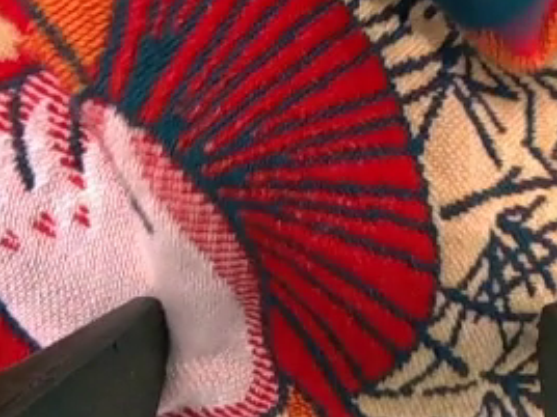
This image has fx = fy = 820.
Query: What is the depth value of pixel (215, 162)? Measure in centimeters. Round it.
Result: 14cm
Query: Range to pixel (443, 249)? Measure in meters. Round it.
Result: 0.15m
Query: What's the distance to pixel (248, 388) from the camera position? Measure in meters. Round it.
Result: 0.16m
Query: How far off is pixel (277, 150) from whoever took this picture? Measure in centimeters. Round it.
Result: 14cm
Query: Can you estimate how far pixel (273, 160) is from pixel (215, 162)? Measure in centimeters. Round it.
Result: 1cm
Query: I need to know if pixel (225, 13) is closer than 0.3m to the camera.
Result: yes
